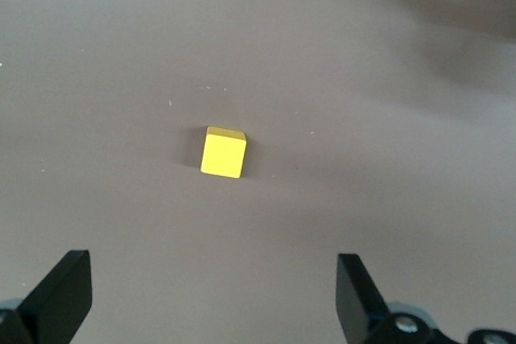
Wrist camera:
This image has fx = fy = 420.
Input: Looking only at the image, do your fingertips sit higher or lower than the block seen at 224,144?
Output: lower
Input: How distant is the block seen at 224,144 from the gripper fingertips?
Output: roughly 355 millimetres
